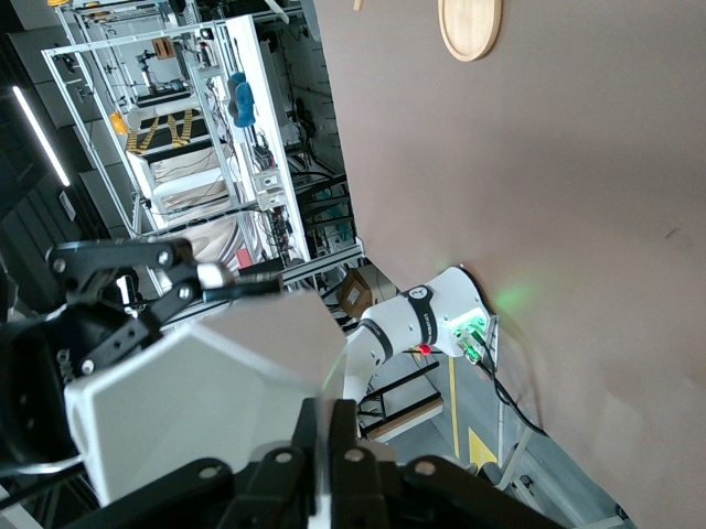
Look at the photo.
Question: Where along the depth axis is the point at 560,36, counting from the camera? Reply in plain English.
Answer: Looking through the camera, the point at 560,36 is about 20.7 inches away.

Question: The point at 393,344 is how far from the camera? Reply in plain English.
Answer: Along the camera's viewing axis, the point at 393,344 is 34.2 inches out.

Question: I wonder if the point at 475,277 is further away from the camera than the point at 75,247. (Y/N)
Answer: Y

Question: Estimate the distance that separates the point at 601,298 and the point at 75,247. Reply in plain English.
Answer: Straight-line distance, the point at 601,298 to the point at 75,247: 24.9 inches.

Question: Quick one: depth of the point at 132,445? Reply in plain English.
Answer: Looking through the camera, the point at 132,445 is about 5.9 inches away.

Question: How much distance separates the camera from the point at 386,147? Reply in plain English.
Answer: The z-distance from the camera to the point at 386,147 is 43.9 inches.

